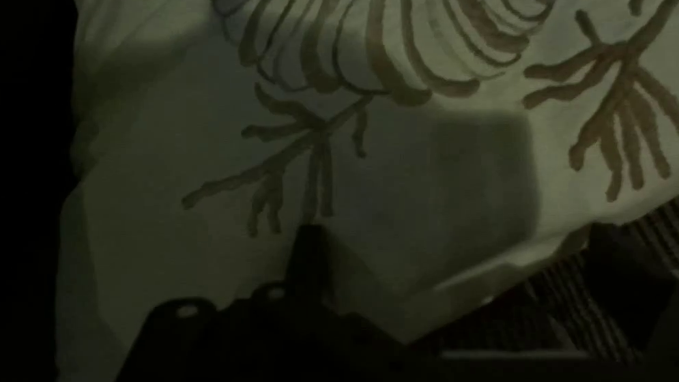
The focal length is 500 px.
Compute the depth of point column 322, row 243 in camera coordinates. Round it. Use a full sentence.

The depth of point column 322, row 243 is 15 cm.

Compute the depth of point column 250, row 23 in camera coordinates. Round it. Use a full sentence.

The depth of point column 250, row 23 is 18 cm.

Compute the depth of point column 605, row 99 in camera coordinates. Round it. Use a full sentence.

The depth of point column 605, row 99 is 14 cm.

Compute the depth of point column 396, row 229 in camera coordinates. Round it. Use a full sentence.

The depth of point column 396, row 229 is 15 cm.

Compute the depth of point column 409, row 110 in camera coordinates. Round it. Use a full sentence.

The depth of point column 409, row 110 is 15 cm.

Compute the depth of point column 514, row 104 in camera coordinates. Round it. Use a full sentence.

The depth of point column 514, row 104 is 15 cm.

